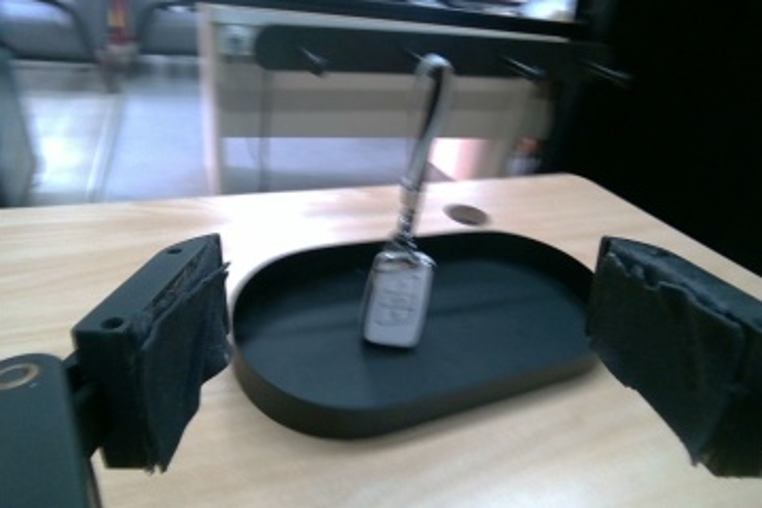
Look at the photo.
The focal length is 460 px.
What is the real-world size of the key fob at its longest? A rough figure will do.
64 mm

20 mm wide hole, the key fob pass or not
True or false?
False

What's the distance from my viewpoint to the key fob? A rough figure will do.
301 mm

